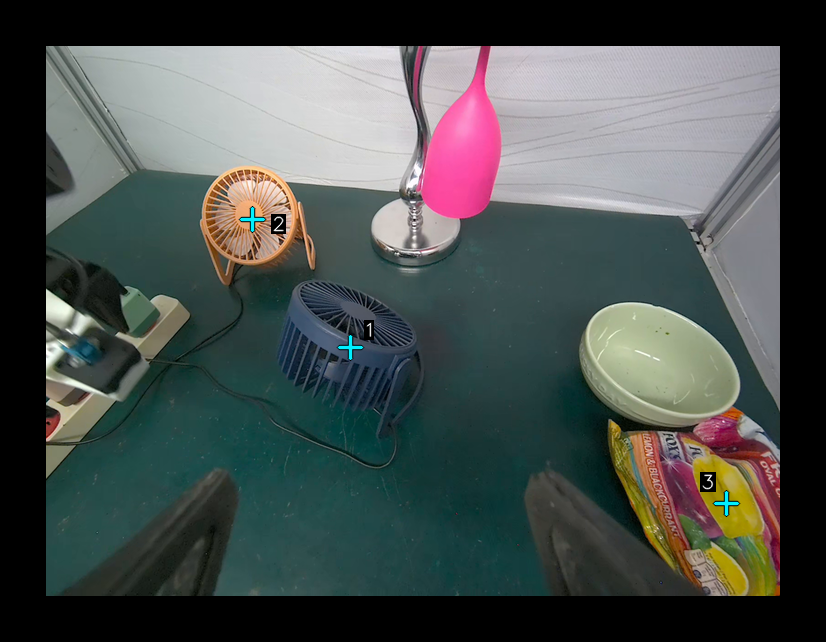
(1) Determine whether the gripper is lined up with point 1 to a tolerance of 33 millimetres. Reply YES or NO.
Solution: NO.
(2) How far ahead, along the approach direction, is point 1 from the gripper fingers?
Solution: 147 millimetres.
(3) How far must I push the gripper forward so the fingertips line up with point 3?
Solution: 76 millimetres.
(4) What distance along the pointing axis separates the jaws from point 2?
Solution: 373 millimetres.
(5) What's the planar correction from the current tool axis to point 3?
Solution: Right by 243 millimetres, down by 119 millimetres.
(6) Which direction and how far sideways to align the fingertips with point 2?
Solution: Left by 176 millimetres.
